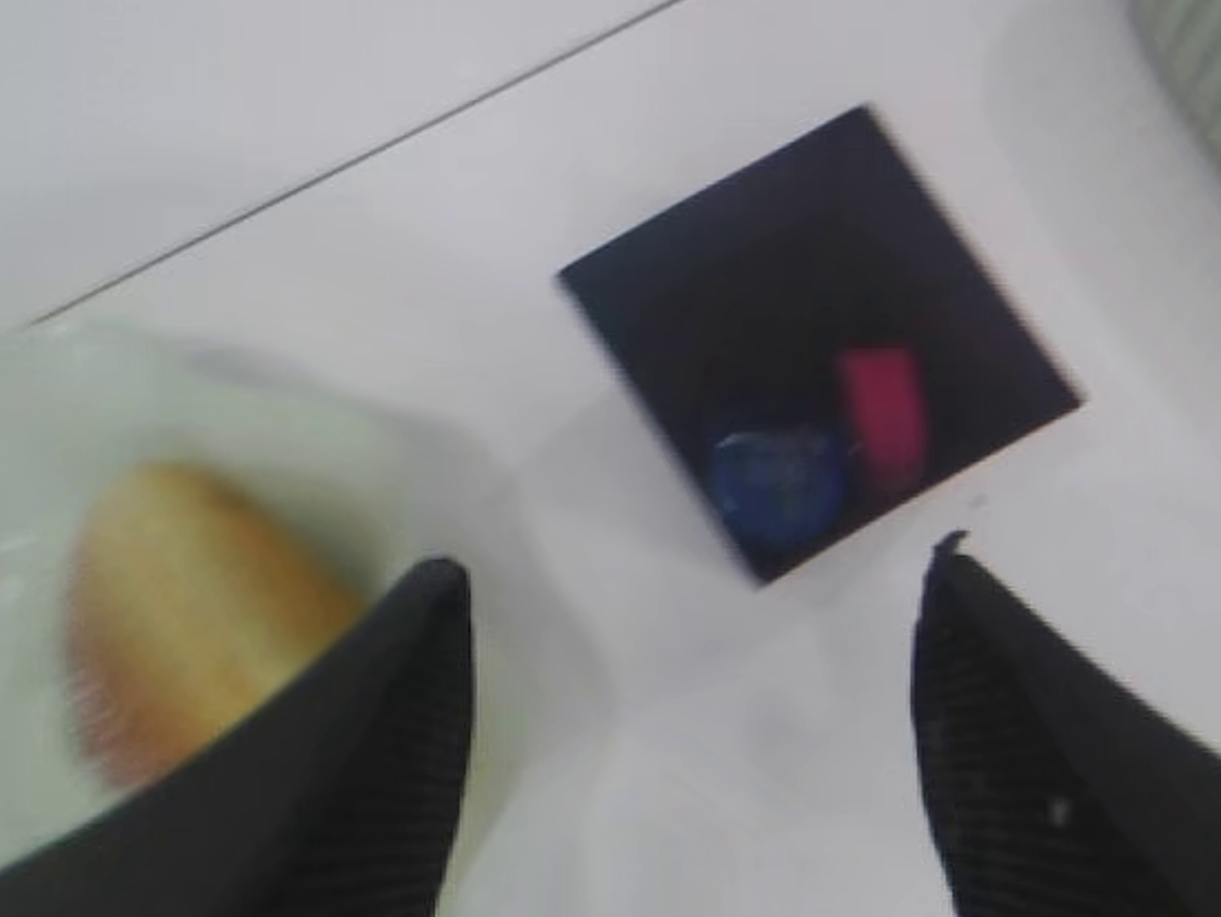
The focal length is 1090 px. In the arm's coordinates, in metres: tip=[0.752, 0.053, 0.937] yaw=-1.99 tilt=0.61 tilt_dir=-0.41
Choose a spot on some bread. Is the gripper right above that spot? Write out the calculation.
Bread: at (198, 605)
Where the gripper would land: (686, 624)
Gap right in the picture: about -0.108 m
Gap up in the picture: about 0.004 m
Picture right, in the arm's axes = (cos(yaw), sin(yaw)) = (cos(-1.99), sin(-1.99)) = (-0.407, -0.913)
Picture up, in the arm's axes = (-sin(yaw), cos(yaw)) = (0.913, -0.407)
Move = gap right * picture right + gap up * picture up = -0.108 * (-0.407, -0.913) + 0.004 * (0.913, -0.407) = (0.048, 0.097) m
New position = tip + move = (0.752, 0.053) + (0.048, 0.097) = (0.800, 0.150) m
Length of the move = sqrt(0.048^2 + 0.097^2) = 0.108 m
Lined up (within 0.02 m)? 0.108 >= 0.02, so no
